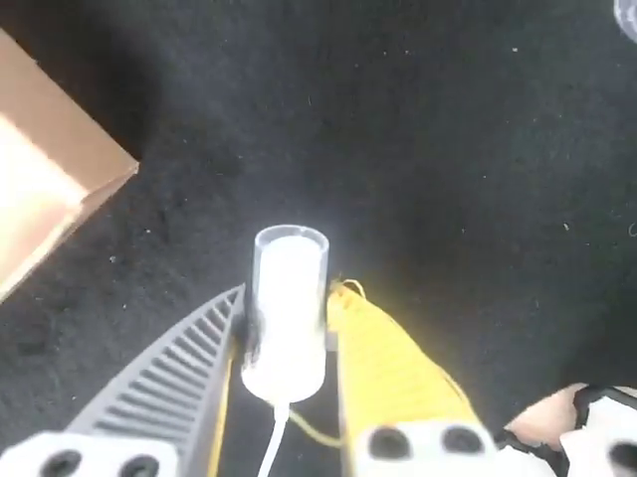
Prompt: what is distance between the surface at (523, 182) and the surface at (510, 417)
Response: ~12.1 cm

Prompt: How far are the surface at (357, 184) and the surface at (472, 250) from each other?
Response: ~6.0 cm

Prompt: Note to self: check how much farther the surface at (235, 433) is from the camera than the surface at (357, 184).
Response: ~4.2 cm

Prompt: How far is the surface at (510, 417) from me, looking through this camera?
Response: ~22.8 cm

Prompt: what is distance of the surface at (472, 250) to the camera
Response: ~19.9 cm

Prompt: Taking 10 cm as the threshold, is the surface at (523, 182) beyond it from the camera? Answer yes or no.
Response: yes

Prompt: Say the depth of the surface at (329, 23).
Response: ~16.8 cm

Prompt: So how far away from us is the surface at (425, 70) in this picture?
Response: ~17.4 cm

